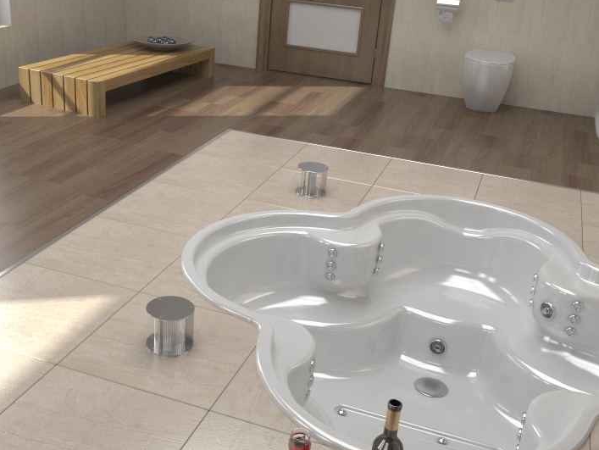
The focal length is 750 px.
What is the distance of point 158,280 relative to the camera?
273 cm

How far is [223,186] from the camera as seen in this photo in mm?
3662

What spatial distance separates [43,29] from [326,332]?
3361 millimetres

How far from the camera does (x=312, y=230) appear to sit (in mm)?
3376

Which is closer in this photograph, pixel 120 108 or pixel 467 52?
pixel 120 108

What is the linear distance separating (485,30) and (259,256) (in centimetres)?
306

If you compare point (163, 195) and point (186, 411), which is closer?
point (186, 411)

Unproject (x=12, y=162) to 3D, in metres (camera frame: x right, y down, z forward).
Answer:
(-1.45, -0.32, 3.73)

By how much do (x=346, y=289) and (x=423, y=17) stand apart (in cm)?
289

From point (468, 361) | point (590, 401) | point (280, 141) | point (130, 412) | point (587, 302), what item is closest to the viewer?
point (130, 412)

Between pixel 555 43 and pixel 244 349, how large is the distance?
13.0 ft

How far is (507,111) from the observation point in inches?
215

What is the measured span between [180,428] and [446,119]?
3641mm

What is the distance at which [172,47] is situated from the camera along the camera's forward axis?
17.7ft

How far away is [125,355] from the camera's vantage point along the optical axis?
2279mm

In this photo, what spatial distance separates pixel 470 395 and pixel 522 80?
117 inches

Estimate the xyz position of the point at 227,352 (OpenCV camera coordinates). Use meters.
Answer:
(-0.23, 0.40, 2.34)

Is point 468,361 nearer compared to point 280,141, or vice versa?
point 468,361

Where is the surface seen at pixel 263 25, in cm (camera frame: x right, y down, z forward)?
(-28, -159, 598)

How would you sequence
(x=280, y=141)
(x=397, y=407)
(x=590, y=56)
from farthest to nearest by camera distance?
(x=590, y=56), (x=280, y=141), (x=397, y=407)

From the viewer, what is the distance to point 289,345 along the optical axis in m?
2.50

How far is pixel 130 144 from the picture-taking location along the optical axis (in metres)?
4.13

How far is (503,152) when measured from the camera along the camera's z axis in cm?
453
